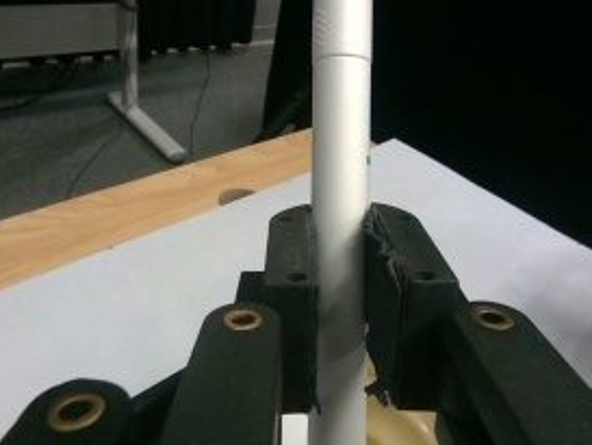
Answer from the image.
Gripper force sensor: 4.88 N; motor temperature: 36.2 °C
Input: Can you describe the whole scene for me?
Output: Two dark gripper jaws with brass-coloured rings at their joints are clamped around a slim, silvery-white cylinder. Below them is a white surface with a light wooden strip along its far edge, and something yellowish is partly hidden behind the gripper. In the background there is a grey floor with cables, a pale furniture leg and black drapery or dark areas.
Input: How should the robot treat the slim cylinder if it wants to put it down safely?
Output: Keep a steady grip and lower it gently until it is supported before opening the jaws.
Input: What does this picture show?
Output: A dark robot gripper is holding a smooth, pale cylindrical object upright between its jaws, above a white-topped surface.
Input: Is it more than 68 millimeters from the camera to the white pen at (339, 187)?
Output: Yes.
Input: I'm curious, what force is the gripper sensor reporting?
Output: The gripper force sensor reads 4.88 N.
